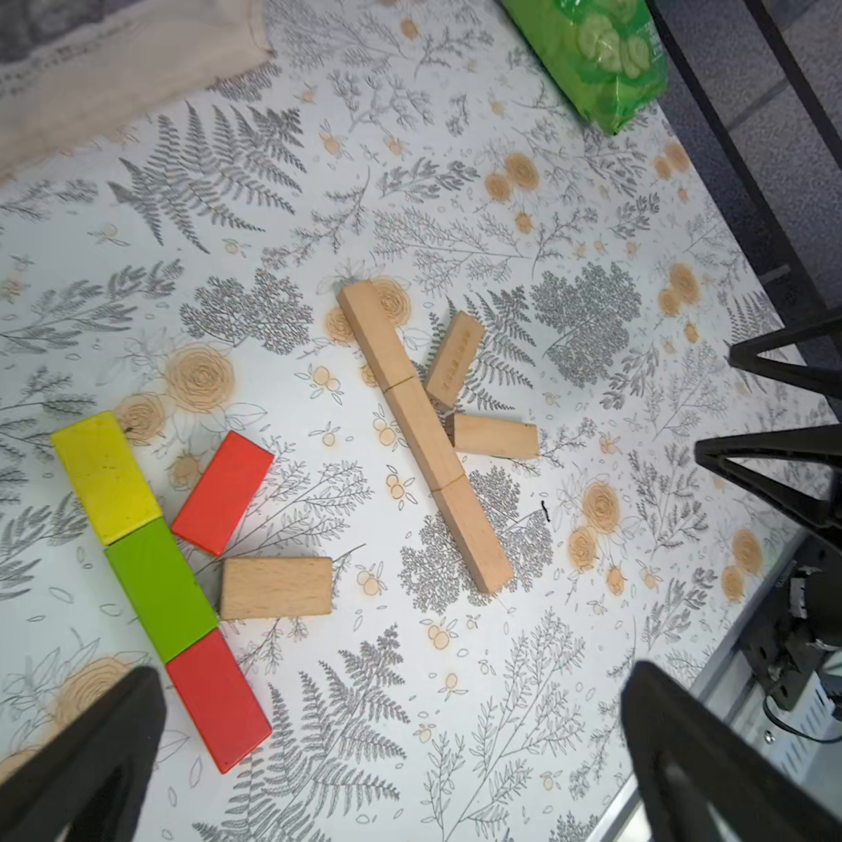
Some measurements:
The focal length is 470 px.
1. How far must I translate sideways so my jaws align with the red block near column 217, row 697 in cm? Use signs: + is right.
-8.3
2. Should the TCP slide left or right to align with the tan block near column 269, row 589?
left
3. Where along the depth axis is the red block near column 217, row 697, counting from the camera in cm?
23.3
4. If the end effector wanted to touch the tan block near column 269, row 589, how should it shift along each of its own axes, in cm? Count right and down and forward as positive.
[-6.3, 10.4, 12.6]
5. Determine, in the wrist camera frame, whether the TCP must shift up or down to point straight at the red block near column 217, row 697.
down
